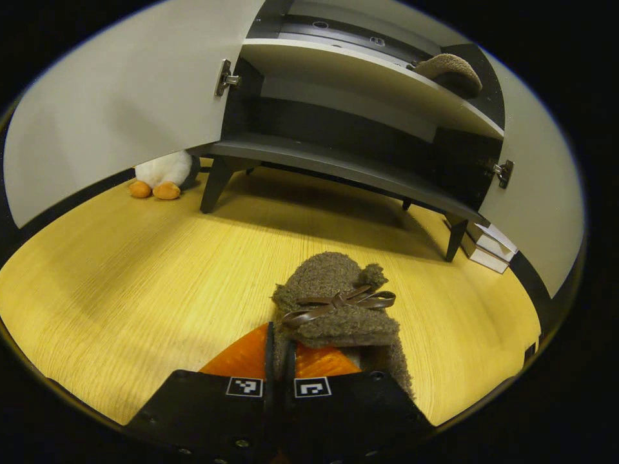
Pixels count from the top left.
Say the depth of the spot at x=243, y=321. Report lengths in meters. 0.150 meters
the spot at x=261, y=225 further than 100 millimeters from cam yes
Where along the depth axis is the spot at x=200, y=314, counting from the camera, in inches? 5.5 inches
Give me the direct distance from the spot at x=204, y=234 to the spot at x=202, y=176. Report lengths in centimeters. 25.0 centimeters
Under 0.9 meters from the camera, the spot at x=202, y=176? yes
